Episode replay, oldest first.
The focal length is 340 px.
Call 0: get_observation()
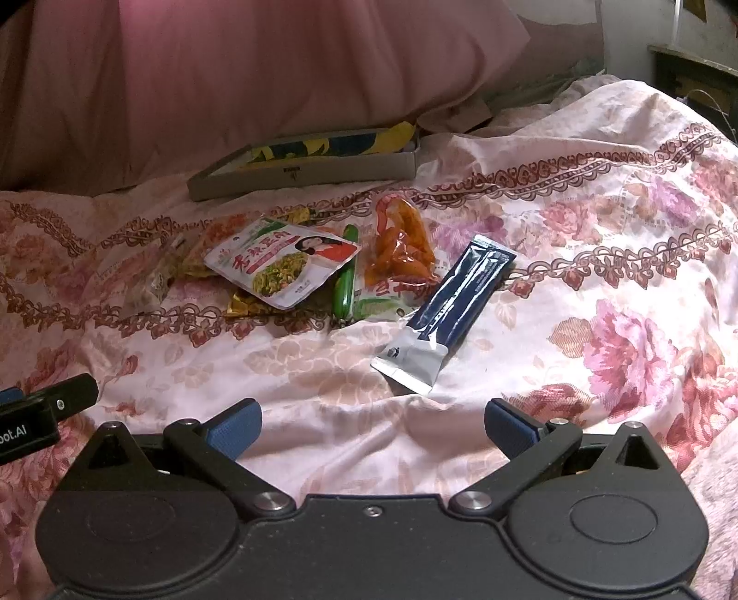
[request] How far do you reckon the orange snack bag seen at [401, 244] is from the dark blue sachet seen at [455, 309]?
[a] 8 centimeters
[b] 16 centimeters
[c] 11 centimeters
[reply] a
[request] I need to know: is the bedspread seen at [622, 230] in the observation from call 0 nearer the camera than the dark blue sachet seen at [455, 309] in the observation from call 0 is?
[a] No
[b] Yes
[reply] a
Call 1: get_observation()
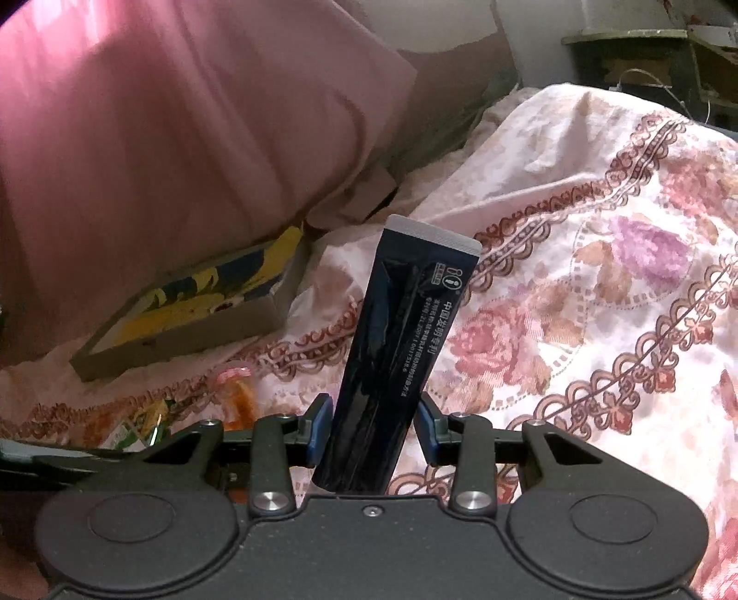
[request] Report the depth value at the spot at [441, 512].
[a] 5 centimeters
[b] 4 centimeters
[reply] a
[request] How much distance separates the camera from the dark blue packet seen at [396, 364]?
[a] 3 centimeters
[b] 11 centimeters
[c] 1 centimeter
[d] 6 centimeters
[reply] b
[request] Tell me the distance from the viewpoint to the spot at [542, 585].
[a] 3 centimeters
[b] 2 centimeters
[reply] a
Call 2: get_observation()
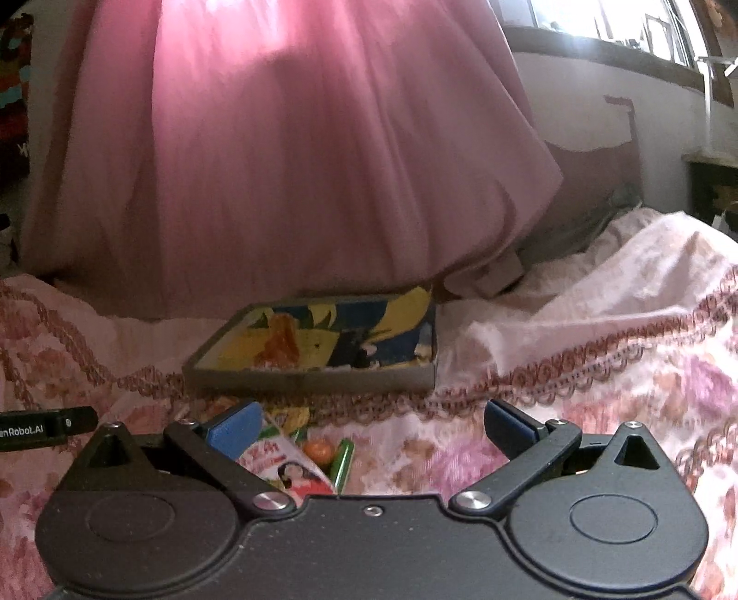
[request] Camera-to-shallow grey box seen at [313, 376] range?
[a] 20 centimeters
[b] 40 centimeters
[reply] b
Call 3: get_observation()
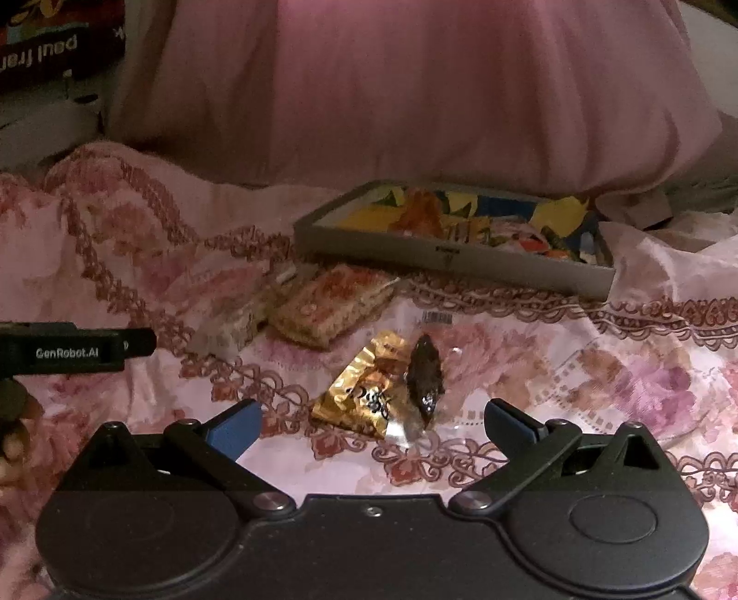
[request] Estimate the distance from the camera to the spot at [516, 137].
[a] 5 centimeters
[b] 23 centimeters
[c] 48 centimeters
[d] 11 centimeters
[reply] c
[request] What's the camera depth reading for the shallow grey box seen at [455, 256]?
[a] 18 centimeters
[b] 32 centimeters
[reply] b
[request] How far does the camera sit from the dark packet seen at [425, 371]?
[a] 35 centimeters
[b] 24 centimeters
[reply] b
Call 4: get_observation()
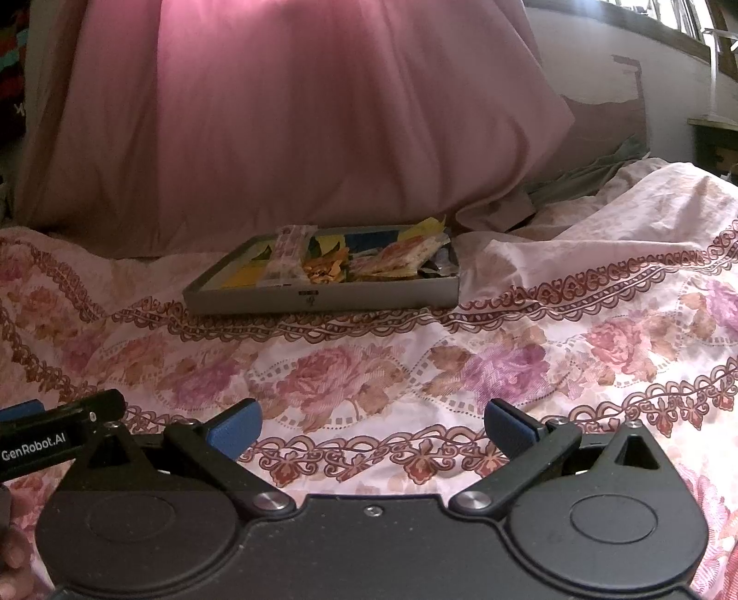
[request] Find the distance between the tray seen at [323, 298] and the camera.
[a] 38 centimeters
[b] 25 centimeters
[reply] a
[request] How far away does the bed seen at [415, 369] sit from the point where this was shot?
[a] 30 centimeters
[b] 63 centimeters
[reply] a
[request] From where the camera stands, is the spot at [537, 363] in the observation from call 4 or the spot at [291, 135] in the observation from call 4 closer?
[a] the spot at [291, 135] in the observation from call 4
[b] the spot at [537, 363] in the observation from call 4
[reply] b
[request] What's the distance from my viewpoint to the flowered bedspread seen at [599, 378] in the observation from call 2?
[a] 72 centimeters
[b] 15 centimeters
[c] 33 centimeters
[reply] c
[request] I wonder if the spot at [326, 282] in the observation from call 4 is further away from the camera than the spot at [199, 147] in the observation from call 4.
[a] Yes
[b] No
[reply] b
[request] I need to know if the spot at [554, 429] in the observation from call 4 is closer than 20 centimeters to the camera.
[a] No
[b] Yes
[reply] b
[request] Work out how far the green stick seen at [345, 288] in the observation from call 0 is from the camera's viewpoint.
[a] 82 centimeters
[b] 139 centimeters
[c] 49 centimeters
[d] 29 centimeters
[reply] d
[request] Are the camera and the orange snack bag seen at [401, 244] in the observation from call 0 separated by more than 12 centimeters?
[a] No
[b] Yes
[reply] b
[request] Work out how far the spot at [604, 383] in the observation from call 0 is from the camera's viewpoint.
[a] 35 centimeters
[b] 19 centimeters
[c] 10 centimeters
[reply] b
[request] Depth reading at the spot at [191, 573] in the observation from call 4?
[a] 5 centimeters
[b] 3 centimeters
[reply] b
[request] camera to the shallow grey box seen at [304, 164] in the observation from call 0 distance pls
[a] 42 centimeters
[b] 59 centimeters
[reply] a
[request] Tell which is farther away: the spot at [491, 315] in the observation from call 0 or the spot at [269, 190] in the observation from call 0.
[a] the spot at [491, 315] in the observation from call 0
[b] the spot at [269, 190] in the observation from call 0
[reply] b
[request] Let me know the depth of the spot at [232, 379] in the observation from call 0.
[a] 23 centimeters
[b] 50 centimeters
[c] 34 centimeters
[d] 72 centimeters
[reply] a
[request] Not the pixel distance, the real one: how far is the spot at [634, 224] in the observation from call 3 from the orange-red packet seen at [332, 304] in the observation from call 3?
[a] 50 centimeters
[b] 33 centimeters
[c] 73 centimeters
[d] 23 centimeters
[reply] a
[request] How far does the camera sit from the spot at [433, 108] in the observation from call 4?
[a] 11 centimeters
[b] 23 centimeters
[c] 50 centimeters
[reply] c
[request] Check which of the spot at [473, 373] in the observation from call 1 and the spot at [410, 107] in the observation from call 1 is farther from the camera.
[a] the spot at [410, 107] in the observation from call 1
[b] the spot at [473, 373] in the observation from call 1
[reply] a
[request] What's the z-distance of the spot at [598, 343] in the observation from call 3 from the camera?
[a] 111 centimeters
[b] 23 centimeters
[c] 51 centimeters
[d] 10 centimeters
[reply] b
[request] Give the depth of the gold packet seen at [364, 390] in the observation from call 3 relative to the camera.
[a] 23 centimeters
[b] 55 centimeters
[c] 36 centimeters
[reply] a
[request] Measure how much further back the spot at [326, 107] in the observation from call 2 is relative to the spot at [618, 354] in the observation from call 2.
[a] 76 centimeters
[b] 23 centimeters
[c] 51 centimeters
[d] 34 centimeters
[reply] b
